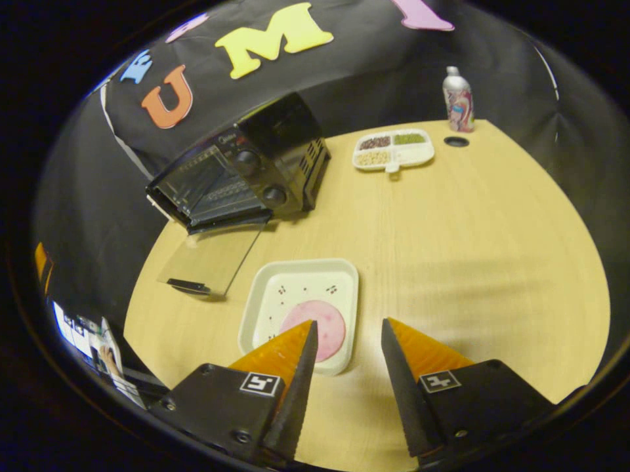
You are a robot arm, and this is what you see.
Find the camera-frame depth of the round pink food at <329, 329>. It's 0.194 meters away.
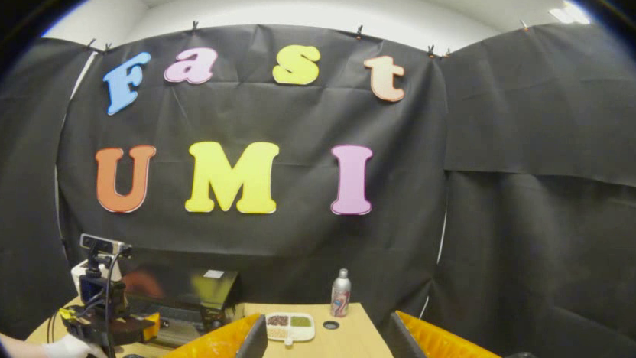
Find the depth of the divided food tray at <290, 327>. It's 0.597 meters away.
